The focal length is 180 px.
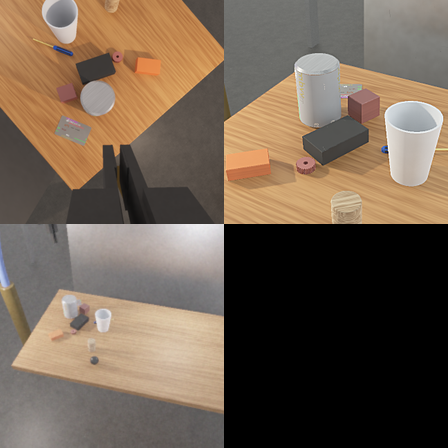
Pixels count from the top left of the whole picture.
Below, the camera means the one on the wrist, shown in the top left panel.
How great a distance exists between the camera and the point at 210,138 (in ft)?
4.597

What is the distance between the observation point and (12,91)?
1.463ft

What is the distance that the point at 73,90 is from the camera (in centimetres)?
42.7

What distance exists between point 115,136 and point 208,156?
3.929 ft

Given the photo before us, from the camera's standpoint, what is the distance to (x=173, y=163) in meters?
1.355

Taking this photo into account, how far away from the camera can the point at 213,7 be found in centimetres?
144.9

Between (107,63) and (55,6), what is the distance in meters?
0.177

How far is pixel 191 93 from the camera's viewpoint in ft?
4.582

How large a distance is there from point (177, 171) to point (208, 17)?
1222 millimetres

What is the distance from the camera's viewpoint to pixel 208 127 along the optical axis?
1403mm

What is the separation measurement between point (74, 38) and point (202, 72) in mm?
369

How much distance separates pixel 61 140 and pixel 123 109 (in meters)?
0.187

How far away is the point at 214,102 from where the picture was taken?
1417mm

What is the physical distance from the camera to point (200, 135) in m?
1.392

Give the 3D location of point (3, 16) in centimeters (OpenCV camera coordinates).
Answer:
(-29.1, -25.9, 45.0)

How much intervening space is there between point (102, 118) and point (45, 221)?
1153 millimetres

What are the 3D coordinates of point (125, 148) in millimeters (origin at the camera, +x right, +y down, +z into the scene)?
(7, 20, 96)

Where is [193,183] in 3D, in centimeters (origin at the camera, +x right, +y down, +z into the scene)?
(60.6, 53.7, 137.0)
